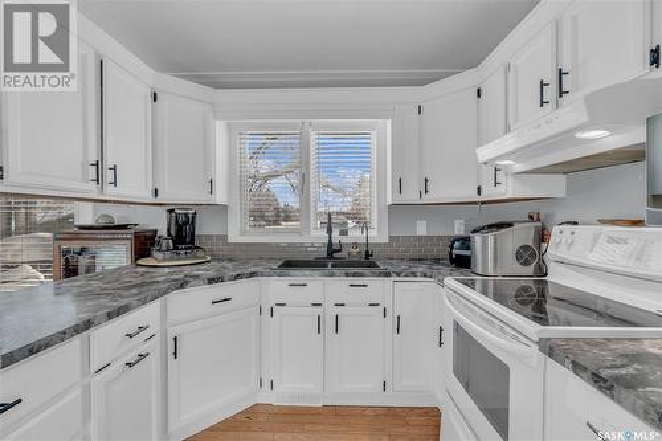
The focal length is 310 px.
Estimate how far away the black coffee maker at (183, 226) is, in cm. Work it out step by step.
Opposite edges: (179, 208), (179, 248)
Physical size ≈ 31.2 cm
Apparent size = 248 − 208 = 40 px
Distance from the camera = focal length × physical size ÷ apparent size = 310 × 31.2 ÷ 40 = 241.8 cm
